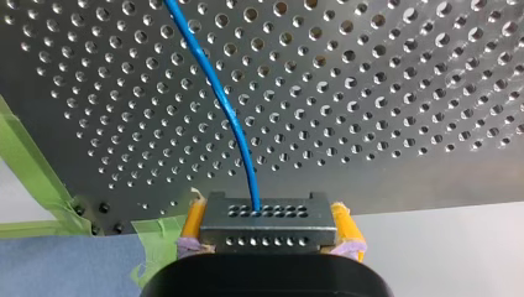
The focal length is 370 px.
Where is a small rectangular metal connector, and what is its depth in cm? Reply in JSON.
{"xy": [292, 228], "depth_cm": 11.8}
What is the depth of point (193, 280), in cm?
8.4
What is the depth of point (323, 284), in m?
0.08
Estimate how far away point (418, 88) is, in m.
0.27
